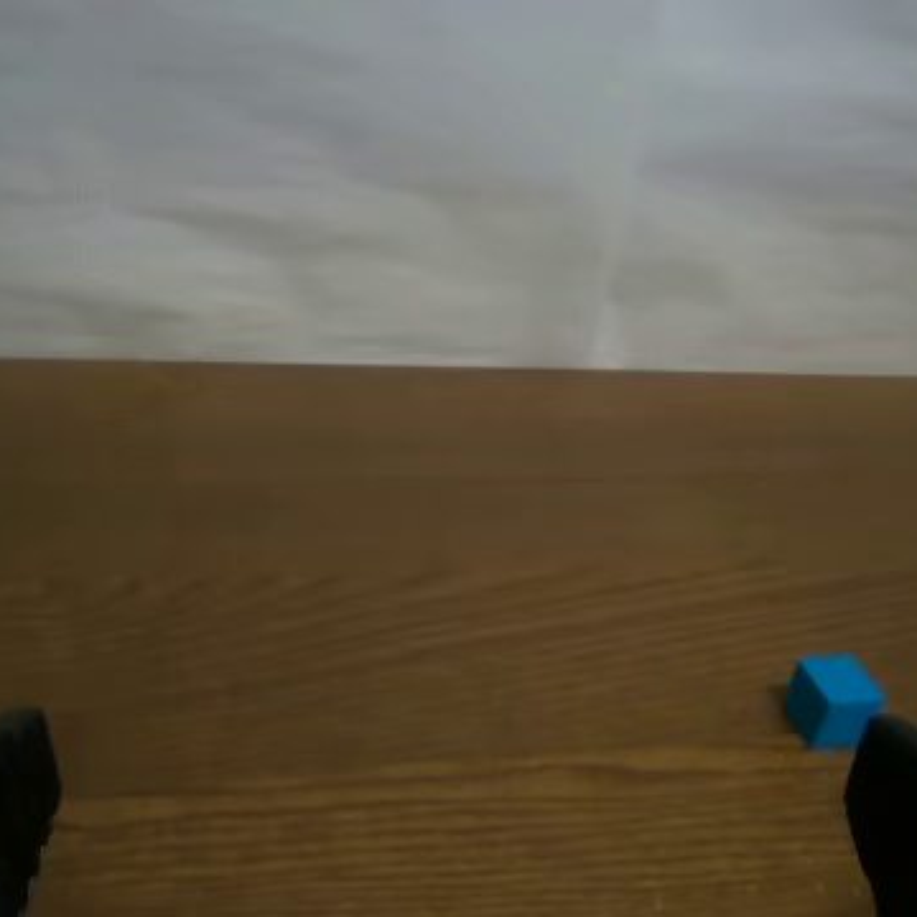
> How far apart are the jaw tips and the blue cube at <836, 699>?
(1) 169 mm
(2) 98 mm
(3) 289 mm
(3) 289 mm
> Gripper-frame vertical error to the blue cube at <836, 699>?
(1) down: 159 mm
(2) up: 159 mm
(1) down: 159 mm
